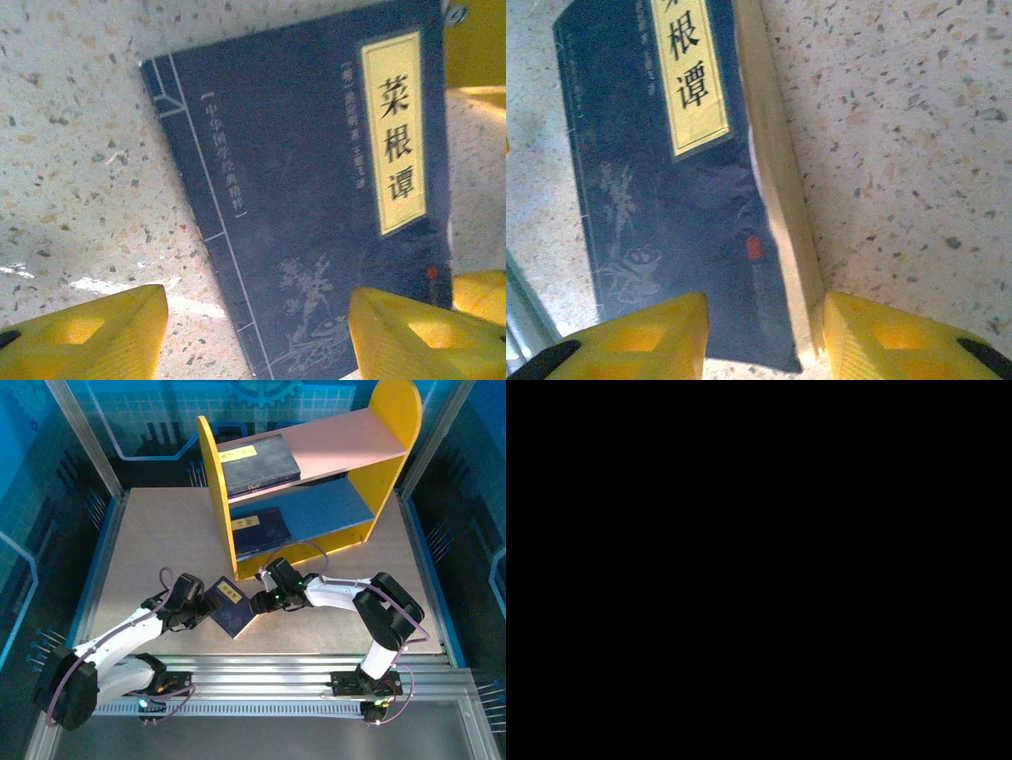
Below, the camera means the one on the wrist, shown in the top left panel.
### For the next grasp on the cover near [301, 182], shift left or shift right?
Right

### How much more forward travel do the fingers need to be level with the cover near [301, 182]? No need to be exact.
5 cm

